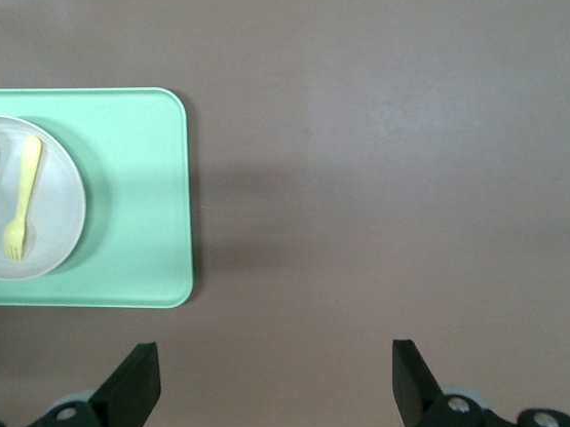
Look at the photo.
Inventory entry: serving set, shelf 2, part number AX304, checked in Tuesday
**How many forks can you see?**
Just one.

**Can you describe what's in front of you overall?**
A mint green tray sits at the left on a plain, greyish-brown surface, holding a whitish plate with a pale yellow fork on it. The rest of the surface is mostly bare. Two dark gripper fingers reach in from the bottom edge.

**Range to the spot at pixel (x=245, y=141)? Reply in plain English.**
The camera is 467 mm from the spot at pixel (x=245, y=141).

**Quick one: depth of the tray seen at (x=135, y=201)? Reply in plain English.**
The tray seen at (x=135, y=201) sits about 488 mm away.

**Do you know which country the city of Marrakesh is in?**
Marrakesh is in Morocco.

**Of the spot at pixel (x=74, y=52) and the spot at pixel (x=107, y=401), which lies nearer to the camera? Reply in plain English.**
Closer: the spot at pixel (x=107, y=401)

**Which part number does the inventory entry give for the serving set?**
AX304

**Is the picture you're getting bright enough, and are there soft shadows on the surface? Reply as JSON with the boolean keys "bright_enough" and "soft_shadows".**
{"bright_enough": true, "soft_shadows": true}

